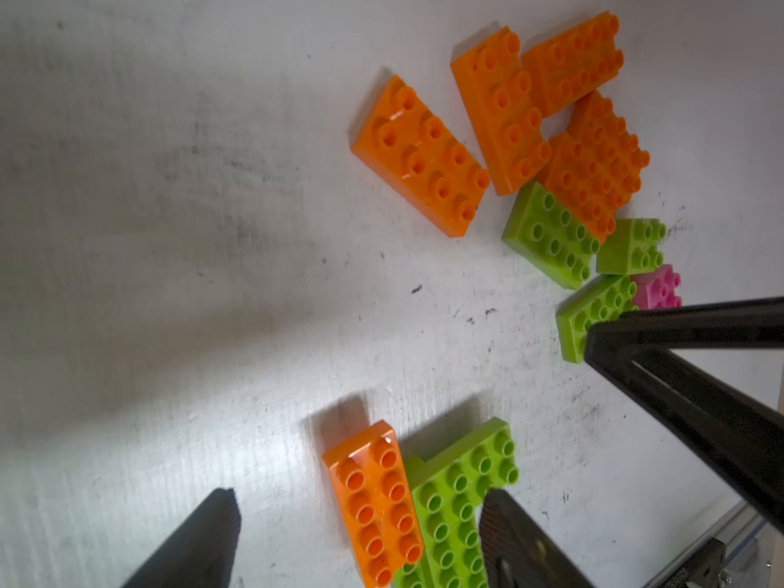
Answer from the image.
Measured left/right from the fingertips, the orange brick near [405, 144] sits two centimetres to the right.
With respect to the fingers, the pink brick near [658, 284] is located on the right.
Aligning the TCP with the small green square brick near [602, 301] requires a shift to the right.
The axial distance from the jaws to the orange brick near [405, 144] is nine centimetres.
To aim directly at the orange brick near [405, 144], the end effector must shift, in its own camera frame, up.
